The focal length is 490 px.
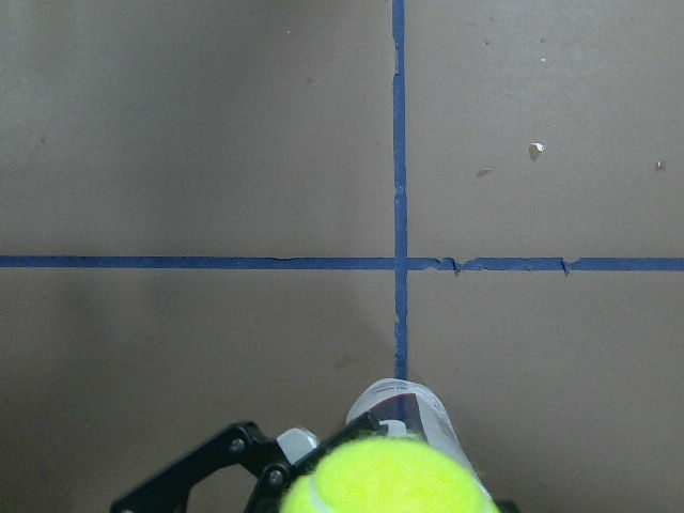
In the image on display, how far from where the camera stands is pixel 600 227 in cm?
38.6

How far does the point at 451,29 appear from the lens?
1.372ft

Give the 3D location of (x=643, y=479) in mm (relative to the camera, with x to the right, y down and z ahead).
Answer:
(222, 166, 362)

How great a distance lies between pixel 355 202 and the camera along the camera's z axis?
410 mm

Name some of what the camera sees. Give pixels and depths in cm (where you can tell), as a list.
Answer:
- ball (390, 481): 13.3 cm
- can (412, 412)

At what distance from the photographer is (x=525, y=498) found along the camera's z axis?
0.369 m

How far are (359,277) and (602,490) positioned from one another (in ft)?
0.787

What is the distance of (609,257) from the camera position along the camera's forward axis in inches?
15.09

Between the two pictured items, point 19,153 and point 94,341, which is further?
point 19,153

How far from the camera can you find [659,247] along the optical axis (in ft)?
1.246

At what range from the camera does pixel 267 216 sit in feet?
1.366

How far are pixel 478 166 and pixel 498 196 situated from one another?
30 millimetres

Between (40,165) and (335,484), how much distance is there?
1.432ft

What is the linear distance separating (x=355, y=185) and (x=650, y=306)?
24.7cm

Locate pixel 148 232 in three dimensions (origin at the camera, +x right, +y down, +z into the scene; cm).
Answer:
(-16.8, -1.9, 42.6)

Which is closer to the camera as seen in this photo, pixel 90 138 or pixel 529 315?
pixel 529 315

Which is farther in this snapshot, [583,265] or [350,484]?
[583,265]

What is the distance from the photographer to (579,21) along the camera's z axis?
0.407 meters
